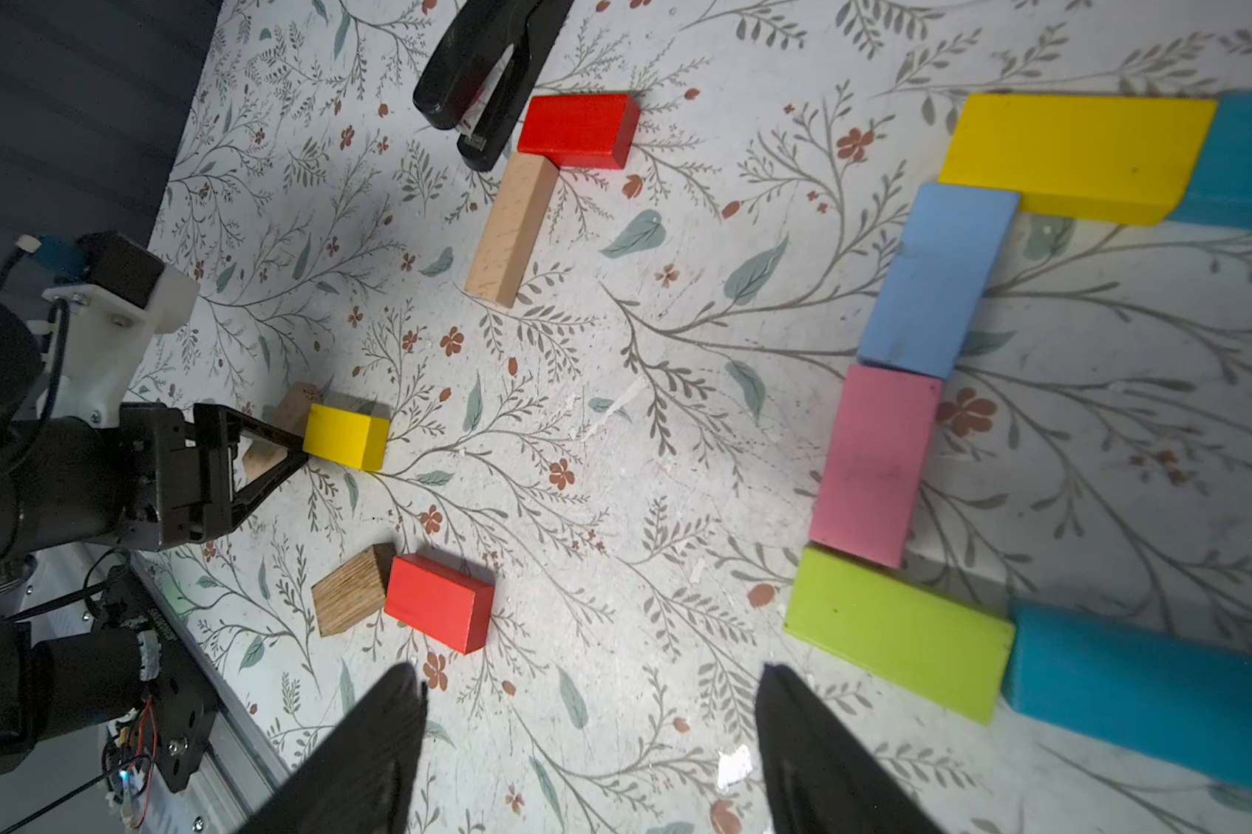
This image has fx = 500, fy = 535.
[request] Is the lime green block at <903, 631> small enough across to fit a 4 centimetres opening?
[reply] yes
